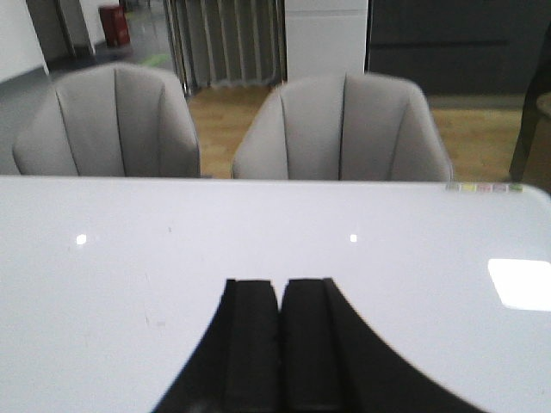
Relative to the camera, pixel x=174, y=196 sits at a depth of 85.7 cm.
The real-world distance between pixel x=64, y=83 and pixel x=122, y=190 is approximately 46.3 cm.
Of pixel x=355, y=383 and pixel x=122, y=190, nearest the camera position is pixel x=355, y=383.
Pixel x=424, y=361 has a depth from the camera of 50.3 cm.
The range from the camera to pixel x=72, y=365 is 52.1 cm.
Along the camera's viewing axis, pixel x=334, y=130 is 100.5 cm out.
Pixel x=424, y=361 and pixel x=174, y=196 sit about 55.2 cm from each other.
